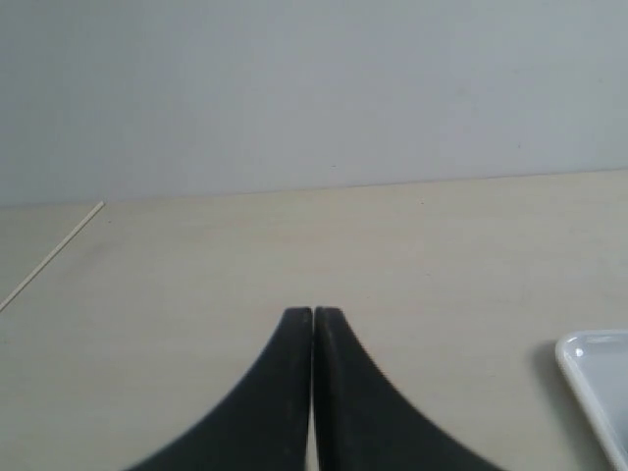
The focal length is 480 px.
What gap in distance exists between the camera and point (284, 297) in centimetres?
47.1

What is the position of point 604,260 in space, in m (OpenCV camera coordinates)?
(0.281, 0.045, 0.469)

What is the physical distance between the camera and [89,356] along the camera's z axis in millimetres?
426

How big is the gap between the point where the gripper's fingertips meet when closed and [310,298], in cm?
34.9

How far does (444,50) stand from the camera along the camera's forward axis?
1.868 feet

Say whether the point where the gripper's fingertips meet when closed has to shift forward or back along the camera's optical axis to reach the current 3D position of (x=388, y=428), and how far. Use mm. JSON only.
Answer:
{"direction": "back", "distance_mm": 51}

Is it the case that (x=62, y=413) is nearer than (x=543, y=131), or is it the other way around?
(x=62, y=413)

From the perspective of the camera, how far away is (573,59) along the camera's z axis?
567mm

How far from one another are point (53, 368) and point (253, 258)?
8.44 inches

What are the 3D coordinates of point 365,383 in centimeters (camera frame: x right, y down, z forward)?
(0.9, 2.9, 8.2)

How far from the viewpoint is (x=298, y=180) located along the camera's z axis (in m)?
0.68

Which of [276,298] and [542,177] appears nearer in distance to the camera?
[276,298]

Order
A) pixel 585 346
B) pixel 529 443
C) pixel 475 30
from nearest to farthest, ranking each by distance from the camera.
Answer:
pixel 529 443 < pixel 585 346 < pixel 475 30

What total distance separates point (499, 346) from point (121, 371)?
310 mm

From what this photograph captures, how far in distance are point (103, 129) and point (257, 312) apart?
36.2 cm

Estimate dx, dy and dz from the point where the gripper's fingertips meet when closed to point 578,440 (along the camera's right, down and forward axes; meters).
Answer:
(0.166, 0.111, 0.188)

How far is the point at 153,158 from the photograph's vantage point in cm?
66.9

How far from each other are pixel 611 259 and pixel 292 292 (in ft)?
1.01

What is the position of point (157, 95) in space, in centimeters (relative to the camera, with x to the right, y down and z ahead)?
(-19.7, -15.0, 61.8)

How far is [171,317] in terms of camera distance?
463 mm

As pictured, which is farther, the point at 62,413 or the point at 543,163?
the point at 543,163

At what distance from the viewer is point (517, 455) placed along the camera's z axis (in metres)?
0.30

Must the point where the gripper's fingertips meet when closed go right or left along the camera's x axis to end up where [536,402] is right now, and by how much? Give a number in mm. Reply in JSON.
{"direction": "right", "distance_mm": 153}

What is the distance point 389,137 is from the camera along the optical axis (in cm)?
63.3

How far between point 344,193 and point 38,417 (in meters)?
0.43

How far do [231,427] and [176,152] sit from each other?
2.068ft

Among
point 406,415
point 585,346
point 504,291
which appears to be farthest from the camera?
point 504,291
